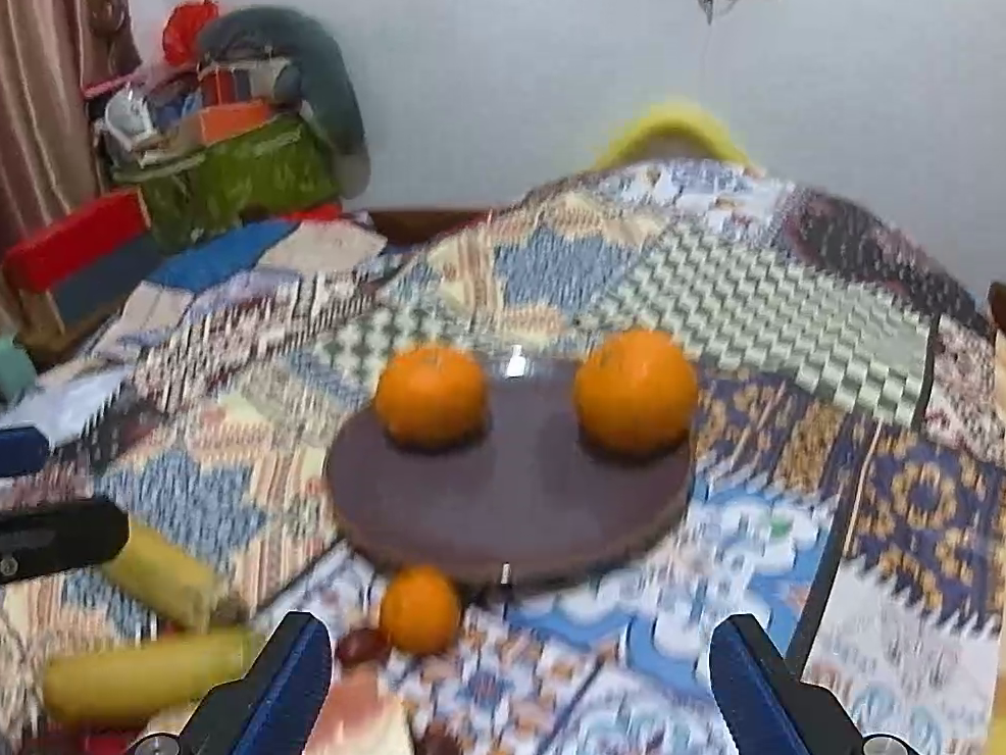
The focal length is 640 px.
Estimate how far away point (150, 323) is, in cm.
90.6
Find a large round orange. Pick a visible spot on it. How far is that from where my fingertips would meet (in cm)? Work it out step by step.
Where the fingertips would meet: at (520, 645), depth ≈ 12.9 cm
Large round orange: at (634, 384), depth ≈ 30.7 cm
Ahead = object depth − fingertip depth = 30.7 − 12.9 = 17.8 cm
Right of the fingertips ≈ 5.7 cm
Down from the fingertips ≈ -7.9 cm
Distance = √(ahead² + right² + down²) = √(17.8² + 5.7² + (-7.9)²) = 20.3 cm
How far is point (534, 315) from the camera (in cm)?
49.3
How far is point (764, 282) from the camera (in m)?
0.502
